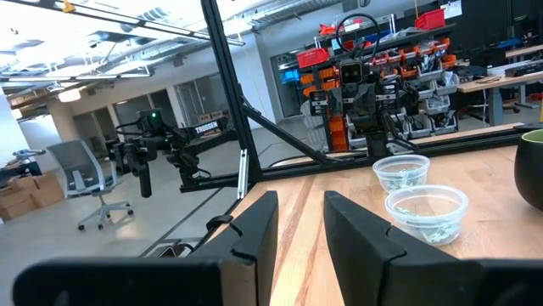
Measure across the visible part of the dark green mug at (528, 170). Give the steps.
Real span ~ 10.1 cm
Edges: (528, 133), (528, 202)
Span in pixels = 202 - 133 = 69 px
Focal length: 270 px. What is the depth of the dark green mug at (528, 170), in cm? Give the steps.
Depth = focal length * real span / span in pixels = 270 * 10.1 / 69 = 39.5 cm
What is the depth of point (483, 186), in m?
0.49
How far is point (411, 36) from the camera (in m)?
2.00
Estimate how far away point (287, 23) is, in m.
5.38
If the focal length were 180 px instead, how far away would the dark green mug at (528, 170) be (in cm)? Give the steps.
Depth = focal length * real span / span in pixels = 180 * 10.1 / 69 = 26.3 cm
